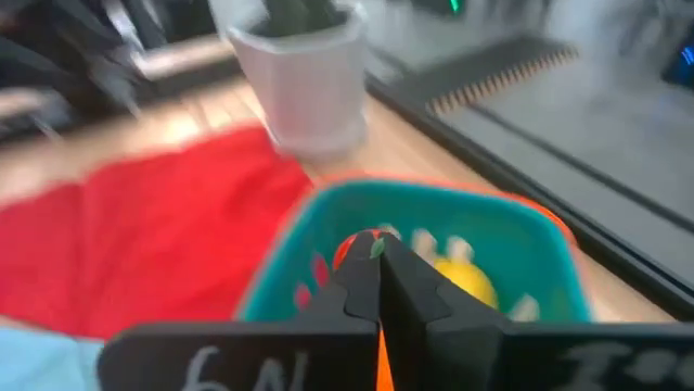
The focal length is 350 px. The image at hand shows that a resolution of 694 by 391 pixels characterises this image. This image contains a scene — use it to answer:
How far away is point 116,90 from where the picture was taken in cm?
50.8

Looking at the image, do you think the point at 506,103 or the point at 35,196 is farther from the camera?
the point at 506,103

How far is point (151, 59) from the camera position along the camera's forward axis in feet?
2.085

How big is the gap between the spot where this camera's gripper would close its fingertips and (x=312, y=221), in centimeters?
12.5

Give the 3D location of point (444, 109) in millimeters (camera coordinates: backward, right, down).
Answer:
(-2085, 586, -496)

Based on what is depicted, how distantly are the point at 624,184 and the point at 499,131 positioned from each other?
0.609 meters

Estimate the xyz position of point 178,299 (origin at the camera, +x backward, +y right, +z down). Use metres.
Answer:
(-0.291, -0.139, 0.088)

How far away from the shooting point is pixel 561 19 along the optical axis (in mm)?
3061

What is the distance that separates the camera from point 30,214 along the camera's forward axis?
1.215 feet

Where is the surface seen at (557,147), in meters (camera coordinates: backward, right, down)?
(-1.774, 1.080, -0.232)

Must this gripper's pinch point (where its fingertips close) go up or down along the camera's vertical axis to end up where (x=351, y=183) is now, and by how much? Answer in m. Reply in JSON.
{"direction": "up", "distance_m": 0.026}

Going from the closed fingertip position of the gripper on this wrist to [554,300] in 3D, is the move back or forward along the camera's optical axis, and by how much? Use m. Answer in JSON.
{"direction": "forward", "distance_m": 0.080}

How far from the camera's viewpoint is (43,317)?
283 mm

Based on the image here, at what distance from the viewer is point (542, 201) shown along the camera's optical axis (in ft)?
1.117

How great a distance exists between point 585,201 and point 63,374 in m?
1.757

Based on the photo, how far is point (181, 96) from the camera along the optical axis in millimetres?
551

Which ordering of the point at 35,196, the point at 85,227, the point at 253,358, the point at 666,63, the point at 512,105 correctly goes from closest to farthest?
the point at 253,358, the point at 85,227, the point at 35,196, the point at 512,105, the point at 666,63

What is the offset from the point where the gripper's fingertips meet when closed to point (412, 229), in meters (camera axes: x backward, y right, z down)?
(-0.162, 0.041, 0.010)

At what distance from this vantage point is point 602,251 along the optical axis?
0.975ft

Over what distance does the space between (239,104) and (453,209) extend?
15.31 inches

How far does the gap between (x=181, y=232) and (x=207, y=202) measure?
43 millimetres

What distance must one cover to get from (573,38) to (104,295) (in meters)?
3.416

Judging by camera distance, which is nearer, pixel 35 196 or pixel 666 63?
pixel 35 196

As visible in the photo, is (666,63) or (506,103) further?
(666,63)

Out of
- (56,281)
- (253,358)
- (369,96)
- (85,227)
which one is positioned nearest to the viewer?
(253,358)

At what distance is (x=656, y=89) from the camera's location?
2.122 meters

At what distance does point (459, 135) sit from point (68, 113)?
536 mm
